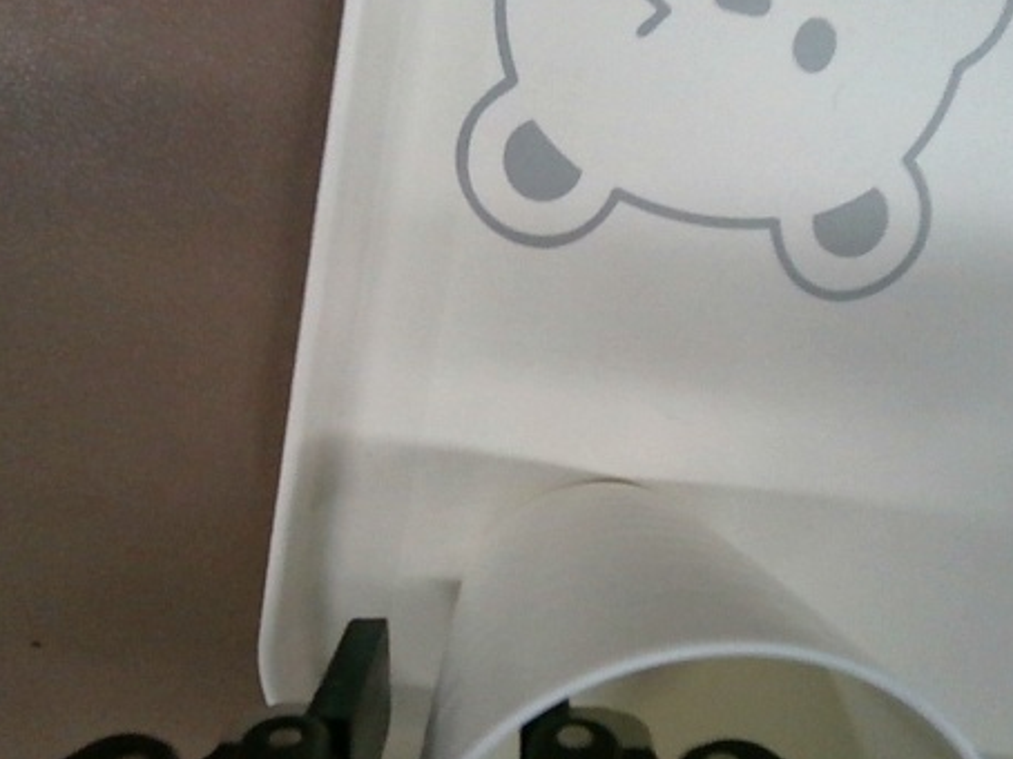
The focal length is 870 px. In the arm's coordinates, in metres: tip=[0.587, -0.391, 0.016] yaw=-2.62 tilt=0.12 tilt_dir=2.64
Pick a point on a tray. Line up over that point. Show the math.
Tray: pixel (768, 186)
Spot straight below the gripper: (450, 702)
Error right in the picture: about 0.064 m
Error up in the picture: about 0.095 m
Picture right, in the arm's axes = (cos(yaw), sin(yaw)) = (cos(-2.62), sin(-2.62)) = (-0.867, -0.498)
Picture up, in the arm's axes = (-sin(yaw), cos(yaw)) = (0.498, -0.867)
Move = error right * picture right + error up * picture up = 0.064 * (-0.867, -0.498) + 0.095 * (0.498, -0.867) = (-0.008, -0.114) m
Goal = tip + move = (0.587, -0.391) + (-0.008, -0.114) = (0.579, -0.505) m
Length of the move = sqrt((-0.008)^2 + (-0.114)^2) = 0.114 m
Lined up before moving (within 0.02 m)? 0.114 >= 0.02, so no
